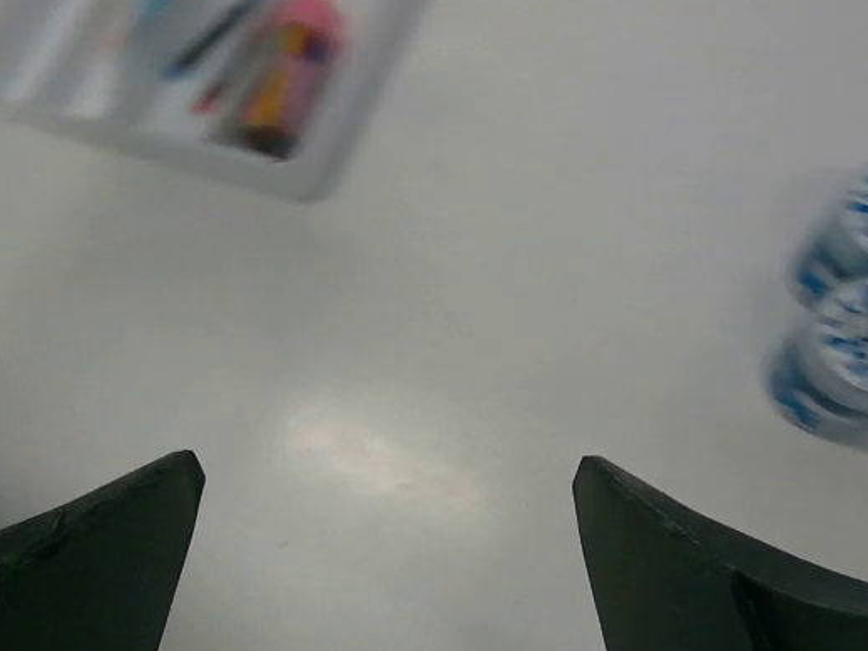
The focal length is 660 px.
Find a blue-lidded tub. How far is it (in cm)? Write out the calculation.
Location: (853, 367)
Endpoints: (849, 283), (849, 430)
Apparent size = 430 - 283 = 147 px
Actual size: about 7.5 cm
Distance from the camera = focal length * actual size / apparent size = 660 * 7.5 / 147 = 33.7 cm
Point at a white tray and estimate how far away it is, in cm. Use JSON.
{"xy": [44, 66], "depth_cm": 58.2}
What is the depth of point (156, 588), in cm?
12.5
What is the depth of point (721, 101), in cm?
43.8
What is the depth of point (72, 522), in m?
0.10
